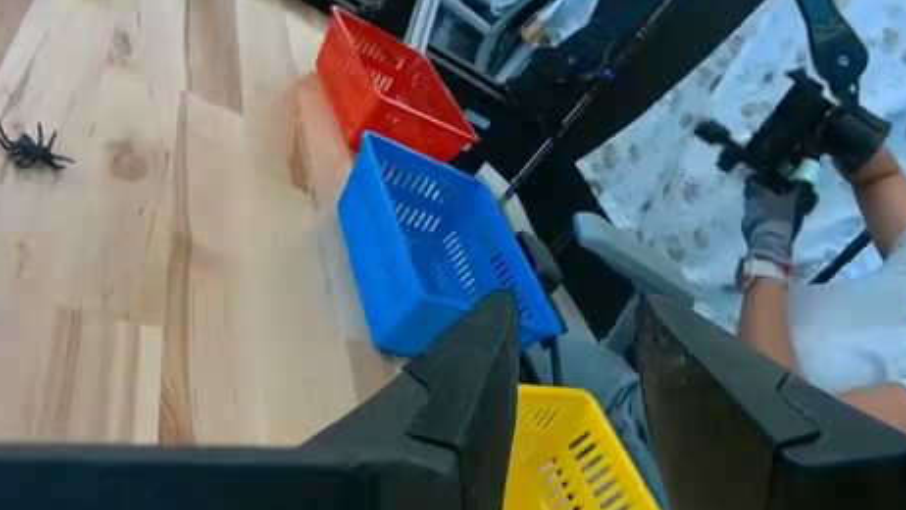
Find the depth of the blue basket at pixel (436, 255). (in millimetres) Leave out the unit.
477
need to line the fingers up with the black spider at pixel (26, 152), which way, left or right?
left
Estimate the camera's range to the red basket at pixel (418, 122). (in millimetres) Leave out the unit.
529
how far sideways is the red basket at pixel (418, 122) from the tool tip
(in millimetres) Leave out the unit. Positive means right.
-101
How much reach is still needed along the approach axis to get level with the black spider at pixel (26, 152) in millimetres? Leave out the unit.
194
Right or left: which way to slide the gripper toward the blue basket at pixel (436, 255)?
left
